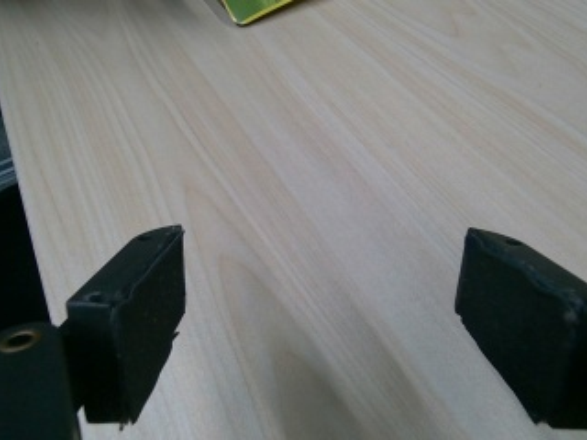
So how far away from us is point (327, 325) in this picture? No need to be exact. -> 14 cm, roughly.
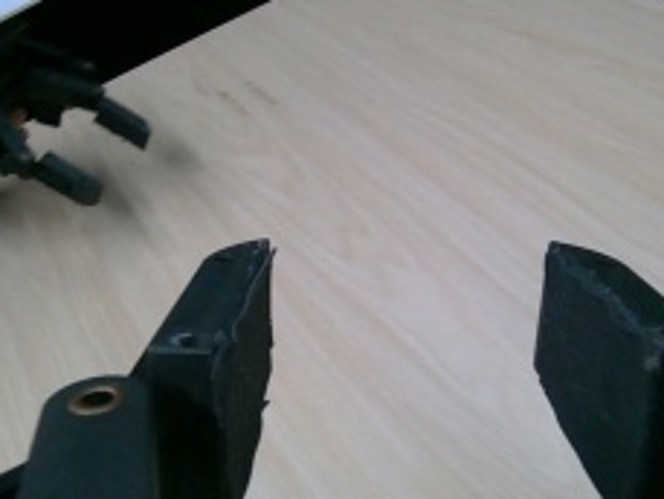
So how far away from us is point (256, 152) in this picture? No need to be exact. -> 49 cm, roughly.
